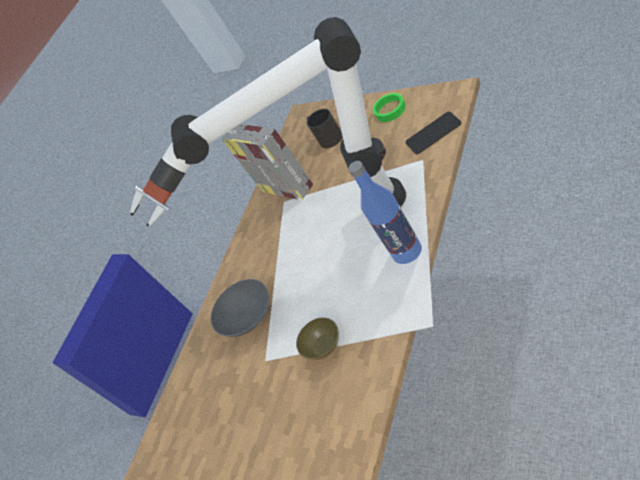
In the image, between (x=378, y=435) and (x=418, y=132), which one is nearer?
(x=378, y=435)

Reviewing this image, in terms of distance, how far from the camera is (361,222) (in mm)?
1767

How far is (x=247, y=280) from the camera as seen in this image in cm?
176.6

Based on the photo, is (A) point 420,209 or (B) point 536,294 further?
(B) point 536,294

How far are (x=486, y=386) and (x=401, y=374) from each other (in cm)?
94.9

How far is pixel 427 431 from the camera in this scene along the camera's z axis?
2302 millimetres

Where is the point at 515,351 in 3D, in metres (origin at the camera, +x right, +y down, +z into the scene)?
(0.656, 0.374, 2.334)

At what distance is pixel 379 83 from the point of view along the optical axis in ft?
11.778

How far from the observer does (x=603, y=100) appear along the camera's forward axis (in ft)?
9.293

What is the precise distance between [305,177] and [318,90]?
1997mm

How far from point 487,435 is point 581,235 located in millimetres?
808

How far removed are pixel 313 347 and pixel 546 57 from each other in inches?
84.78

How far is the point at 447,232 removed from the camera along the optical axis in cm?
278.1

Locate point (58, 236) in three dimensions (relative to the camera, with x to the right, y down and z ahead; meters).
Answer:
(-1.541, -0.021, 4.101)

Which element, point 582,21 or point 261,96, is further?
point 582,21

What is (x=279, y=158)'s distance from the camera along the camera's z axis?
5.986ft

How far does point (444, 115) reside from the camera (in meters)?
1.862
